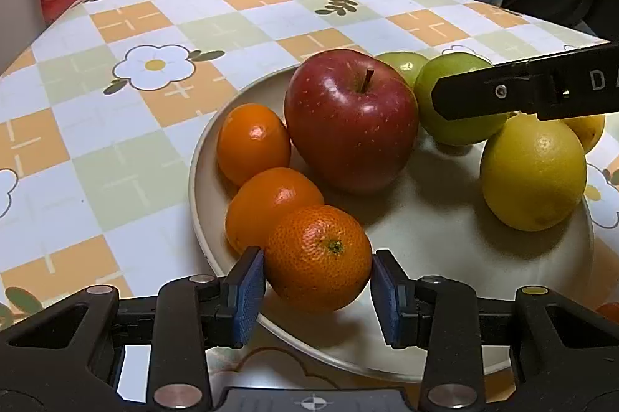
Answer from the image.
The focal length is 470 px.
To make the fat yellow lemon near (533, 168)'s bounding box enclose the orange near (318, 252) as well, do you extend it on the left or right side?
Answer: Left
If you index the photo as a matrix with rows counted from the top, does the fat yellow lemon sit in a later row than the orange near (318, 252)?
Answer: No
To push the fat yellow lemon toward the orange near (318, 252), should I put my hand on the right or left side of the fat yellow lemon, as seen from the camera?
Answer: Right
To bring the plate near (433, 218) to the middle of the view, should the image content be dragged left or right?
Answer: Left
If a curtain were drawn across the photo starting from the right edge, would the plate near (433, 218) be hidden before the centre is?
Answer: Yes
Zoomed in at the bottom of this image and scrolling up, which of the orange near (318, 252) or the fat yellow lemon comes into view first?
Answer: The orange
